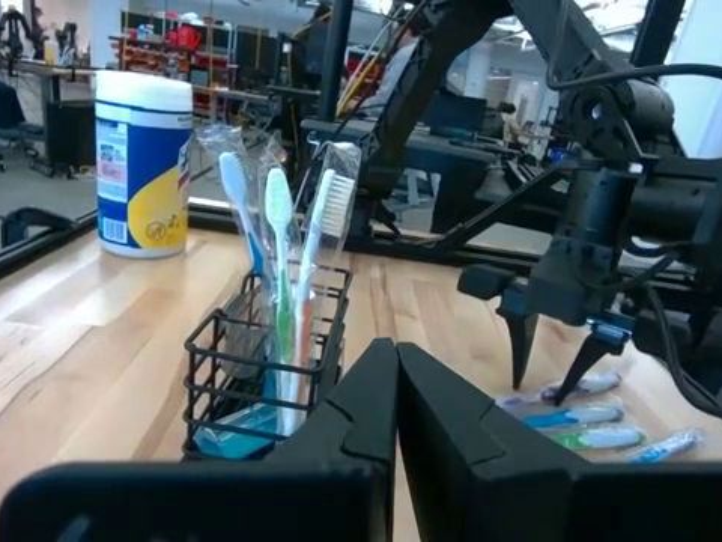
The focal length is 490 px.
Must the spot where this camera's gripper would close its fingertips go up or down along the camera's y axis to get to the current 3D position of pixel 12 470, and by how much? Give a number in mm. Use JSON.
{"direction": "down", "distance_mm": 96}

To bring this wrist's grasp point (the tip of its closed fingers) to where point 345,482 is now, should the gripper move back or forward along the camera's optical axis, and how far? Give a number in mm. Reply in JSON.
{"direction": "back", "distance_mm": 75}

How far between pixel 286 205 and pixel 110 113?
0.387m

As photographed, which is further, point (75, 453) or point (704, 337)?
point (704, 337)

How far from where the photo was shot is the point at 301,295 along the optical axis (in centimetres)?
26.5

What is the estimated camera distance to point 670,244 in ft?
1.189

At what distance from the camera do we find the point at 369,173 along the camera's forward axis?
702 millimetres

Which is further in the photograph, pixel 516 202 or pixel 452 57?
pixel 516 202

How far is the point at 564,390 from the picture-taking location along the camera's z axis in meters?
0.441

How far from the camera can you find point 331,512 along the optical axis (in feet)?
0.116

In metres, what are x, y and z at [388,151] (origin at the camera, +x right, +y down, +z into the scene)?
(0.038, -0.165, 0.674)

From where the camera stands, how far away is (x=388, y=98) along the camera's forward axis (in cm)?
62.7

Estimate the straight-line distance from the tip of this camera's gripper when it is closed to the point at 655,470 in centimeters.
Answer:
7.6

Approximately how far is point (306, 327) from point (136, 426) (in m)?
0.154

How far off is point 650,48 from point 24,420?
0.779 m

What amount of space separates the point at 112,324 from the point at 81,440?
0.504 ft

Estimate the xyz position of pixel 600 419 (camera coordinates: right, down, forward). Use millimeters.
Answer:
(210, 130, 428)

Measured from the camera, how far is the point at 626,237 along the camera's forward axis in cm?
38.2

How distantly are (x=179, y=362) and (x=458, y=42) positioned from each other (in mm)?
453

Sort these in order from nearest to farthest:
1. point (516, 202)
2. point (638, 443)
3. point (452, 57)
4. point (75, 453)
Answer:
point (75, 453)
point (638, 443)
point (452, 57)
point (516, 202)

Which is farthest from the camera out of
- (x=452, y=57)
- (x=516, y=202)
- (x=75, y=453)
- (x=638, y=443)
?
(x=516, y=202)

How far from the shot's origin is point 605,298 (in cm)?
36.9

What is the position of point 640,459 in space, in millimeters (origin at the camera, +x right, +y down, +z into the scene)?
(217, 147, 379)

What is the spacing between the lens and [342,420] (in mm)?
68

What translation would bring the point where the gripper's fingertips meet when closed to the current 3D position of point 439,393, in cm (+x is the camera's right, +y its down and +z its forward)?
(0.5, 0.0, -3.1)

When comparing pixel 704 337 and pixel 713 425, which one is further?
pixel 704 337

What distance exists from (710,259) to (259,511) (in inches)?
15.76
